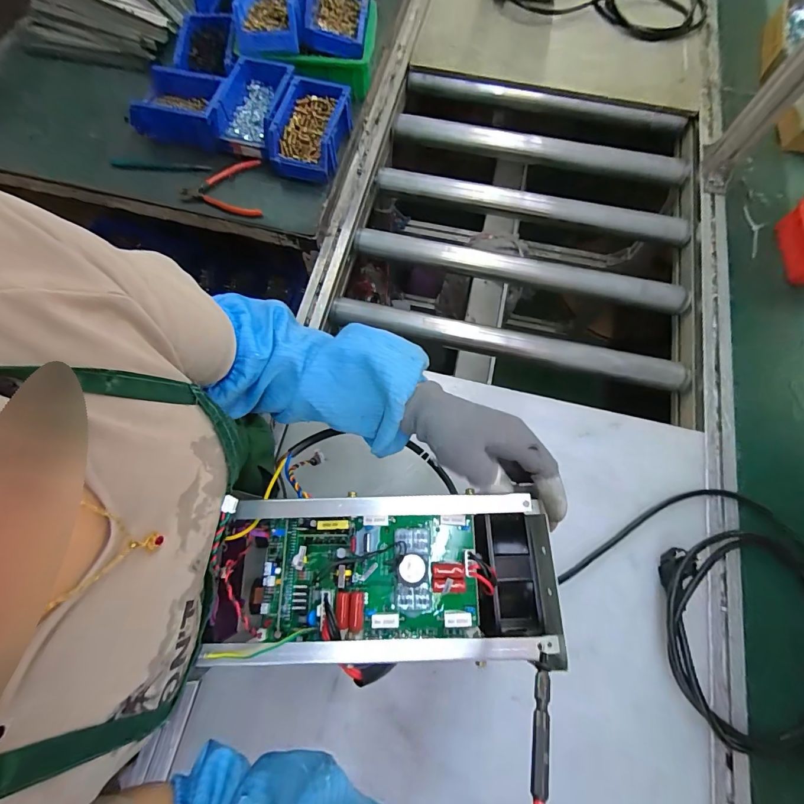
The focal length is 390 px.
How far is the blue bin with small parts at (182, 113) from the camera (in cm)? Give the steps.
Edge pixels: (128, 112), (216, 130)
Real size across the view ≈ 15.6 cm
Size in pixels = √((216 − 128)² + (130 − 112)²) = 90 px
Depth = focal length × real size / size in pixels = 390 × 15.6 / 90 = 67.6 cm
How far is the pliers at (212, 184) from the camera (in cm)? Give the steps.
Edge pixels: (181, 199), (261, 162)
Real size across the view ≈ 15.3 cm
Size in pixels = √((261 − 181)² + (199 − 162)²) = 88 px
Depth = focal length × real size / size in pixels = 390 × 15.3 / 88 = 67.8 cm
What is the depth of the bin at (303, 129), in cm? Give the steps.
Edge pixels: (327, 81), (291, 179)
Real size across the view ≈ 18.3 cm
Size in pixels = √((327 − 291)² + (179 − 81)²) = 104 px
Depth = focal length × real size / size in pixels = 390 × 18.3 / 104 = 68.6 cm
